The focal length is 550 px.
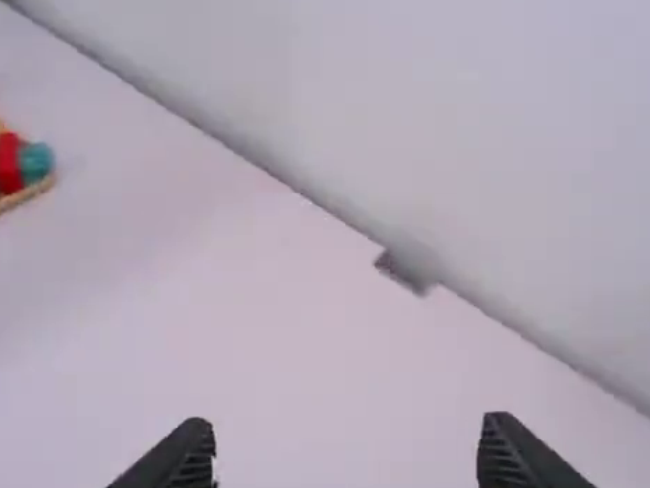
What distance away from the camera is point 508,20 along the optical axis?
1.377 feet

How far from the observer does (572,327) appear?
53.5 centimetres

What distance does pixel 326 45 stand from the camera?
0.54 m

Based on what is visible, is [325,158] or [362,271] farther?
[325,158]

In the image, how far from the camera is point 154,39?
70.3cm

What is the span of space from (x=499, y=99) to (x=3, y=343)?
46.9 centimetres

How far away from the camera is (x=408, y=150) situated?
1.795 ft

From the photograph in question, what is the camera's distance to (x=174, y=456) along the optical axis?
0.09m

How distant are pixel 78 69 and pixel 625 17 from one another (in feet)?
2.21

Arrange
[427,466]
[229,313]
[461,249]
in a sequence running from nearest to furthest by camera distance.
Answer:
[427,466] → [229,313] → [461,249]

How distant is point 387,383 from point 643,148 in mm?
288

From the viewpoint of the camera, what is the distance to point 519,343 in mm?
549

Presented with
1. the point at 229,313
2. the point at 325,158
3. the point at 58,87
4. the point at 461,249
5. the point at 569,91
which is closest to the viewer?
the point at 569,91

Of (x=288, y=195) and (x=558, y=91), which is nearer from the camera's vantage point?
(x=558, y=91)

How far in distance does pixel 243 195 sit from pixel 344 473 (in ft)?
1.08

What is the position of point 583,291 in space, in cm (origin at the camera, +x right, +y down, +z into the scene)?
(24.4, 4.5, 50.6)

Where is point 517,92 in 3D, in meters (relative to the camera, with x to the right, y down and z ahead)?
(0.160, -0.125, 0.447)

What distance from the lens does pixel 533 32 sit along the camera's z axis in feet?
1.36

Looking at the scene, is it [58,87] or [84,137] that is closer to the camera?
[84,137]

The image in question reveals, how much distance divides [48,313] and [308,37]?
0.36 m

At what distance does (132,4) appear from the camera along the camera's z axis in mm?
694

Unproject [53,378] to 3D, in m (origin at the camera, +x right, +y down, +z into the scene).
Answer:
(-0.223, 0.111, 0.458)

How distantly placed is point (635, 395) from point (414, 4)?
1.403 feet
